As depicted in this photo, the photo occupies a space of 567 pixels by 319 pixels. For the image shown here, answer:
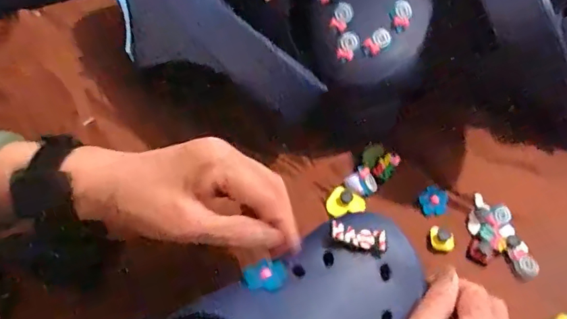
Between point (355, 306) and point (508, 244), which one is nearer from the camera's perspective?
point (355, 306)

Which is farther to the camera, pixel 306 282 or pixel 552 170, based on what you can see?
pixel 552 170

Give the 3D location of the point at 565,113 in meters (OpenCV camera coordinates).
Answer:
(0.265, -0.043, 0.447)

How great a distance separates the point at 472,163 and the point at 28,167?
35.7 cm

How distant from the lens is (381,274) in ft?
1.04

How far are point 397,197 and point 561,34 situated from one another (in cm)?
20.3

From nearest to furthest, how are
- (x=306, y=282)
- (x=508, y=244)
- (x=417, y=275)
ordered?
1. (x=306, y=282)
2. (x=417, y=275)
3. (x=508, y=244)

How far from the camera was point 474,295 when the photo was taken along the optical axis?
307mm

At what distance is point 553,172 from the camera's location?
439 mm

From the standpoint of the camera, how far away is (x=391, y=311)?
1.009 ft

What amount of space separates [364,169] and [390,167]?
0.090 ft

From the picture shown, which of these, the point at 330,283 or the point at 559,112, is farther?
the point at 559,112

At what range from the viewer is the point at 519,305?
14.43 inches

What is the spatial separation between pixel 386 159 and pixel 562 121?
7.00 inches

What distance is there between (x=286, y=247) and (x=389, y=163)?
6.42 inches

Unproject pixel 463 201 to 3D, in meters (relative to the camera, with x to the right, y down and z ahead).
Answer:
(0.156, 0.036, 0.413)

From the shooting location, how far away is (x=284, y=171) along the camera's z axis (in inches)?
16.88

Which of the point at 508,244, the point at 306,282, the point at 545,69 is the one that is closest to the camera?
the point at 306,282

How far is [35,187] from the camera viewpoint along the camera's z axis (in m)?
0.28

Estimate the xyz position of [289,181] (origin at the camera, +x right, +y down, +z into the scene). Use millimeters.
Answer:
(6, 19, 421)

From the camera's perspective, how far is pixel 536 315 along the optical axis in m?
0.36

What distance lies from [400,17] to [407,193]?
0.15 metres

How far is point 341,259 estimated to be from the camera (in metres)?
0.32
